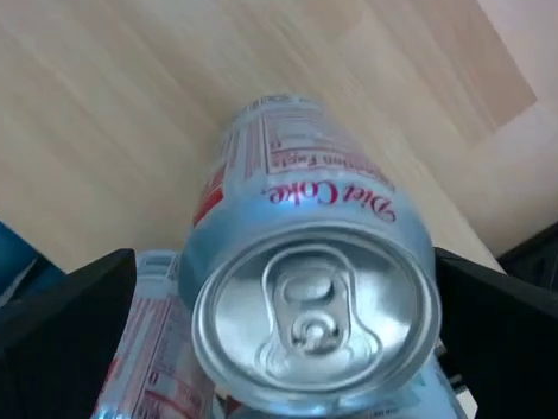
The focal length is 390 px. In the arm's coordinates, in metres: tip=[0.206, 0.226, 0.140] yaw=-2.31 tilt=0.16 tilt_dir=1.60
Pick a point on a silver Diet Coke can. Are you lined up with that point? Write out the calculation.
Silver Diet Coke can: pixel (310, 265)
Where the gripper would land: (283, 271)
Error right in the picture ≈ 0.005 m
Error up in the picture ≈ 0.017 m
Picture right, in the arm's axes = (cos(yaw), sin(yaw)) = (cos(-2.31), sin(-2.31)) = (-0.674, -0.739)
Picture up, in the arm's axes = (-sin(yaw), cos(yaw)) = (0.739, -0.674)
Move = error right × picture right + error up × picture up = 0.005 × (-0.674, -0.739) + 0.017 × (0.739, -0.674) = (0.009, -0.015) m
Target = tip + move = (0.206, 0.226) + (0.009, -0.015) = (0.215, 0.211) m
Distance to move = √(0.009² + (-0.015)²) = 0.017 m
Lined up (within 0.02 m)? 0.017 < 0.02, so yes
